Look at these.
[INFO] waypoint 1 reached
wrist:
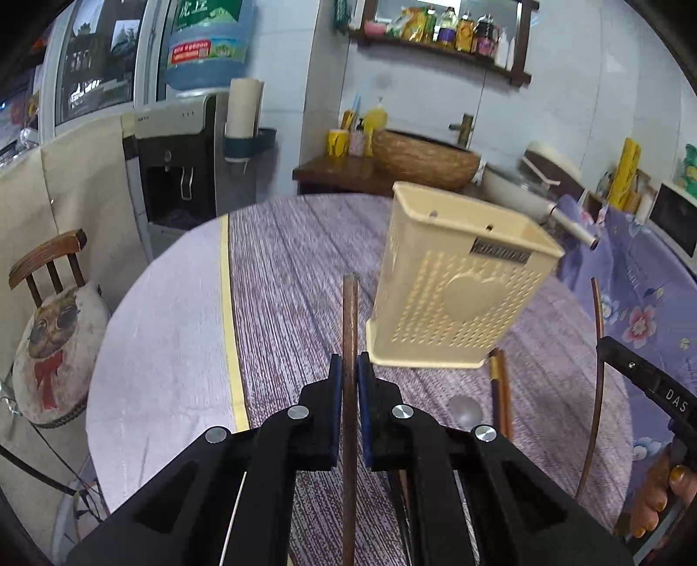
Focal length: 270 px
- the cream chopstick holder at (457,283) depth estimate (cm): 18.3
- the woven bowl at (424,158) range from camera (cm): 67.7
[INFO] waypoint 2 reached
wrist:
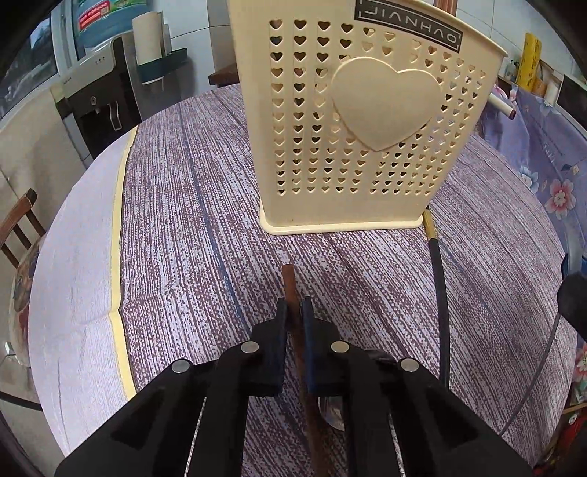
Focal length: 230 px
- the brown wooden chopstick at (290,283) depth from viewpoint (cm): 13.5
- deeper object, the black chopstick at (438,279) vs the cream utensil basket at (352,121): black chopstick
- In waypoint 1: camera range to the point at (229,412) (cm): 18.8
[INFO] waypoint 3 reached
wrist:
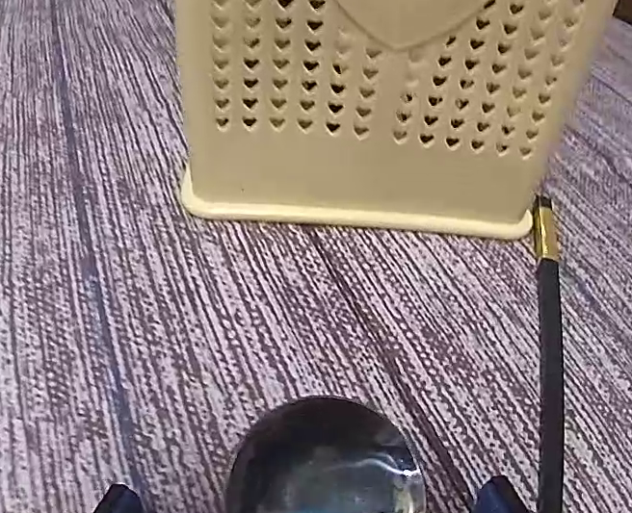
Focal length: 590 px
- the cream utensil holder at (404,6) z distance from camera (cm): 15.5
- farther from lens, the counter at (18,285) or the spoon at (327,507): counter
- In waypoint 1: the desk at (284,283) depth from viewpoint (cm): 32.2
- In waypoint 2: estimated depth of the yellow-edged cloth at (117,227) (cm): 16.3
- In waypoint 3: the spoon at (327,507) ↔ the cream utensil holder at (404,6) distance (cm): 13.1
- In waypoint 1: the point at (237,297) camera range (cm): 29.0
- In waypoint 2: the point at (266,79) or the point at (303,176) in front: point at (266,79)
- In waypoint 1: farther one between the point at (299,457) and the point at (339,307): point at (339,307)
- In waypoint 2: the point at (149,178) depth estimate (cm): 20.3
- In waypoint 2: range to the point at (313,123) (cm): 9.2
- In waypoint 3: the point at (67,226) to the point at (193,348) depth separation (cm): 3.4
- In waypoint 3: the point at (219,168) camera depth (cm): 19.8
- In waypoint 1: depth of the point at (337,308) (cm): 30.4
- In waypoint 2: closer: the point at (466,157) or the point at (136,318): point at (136,318)
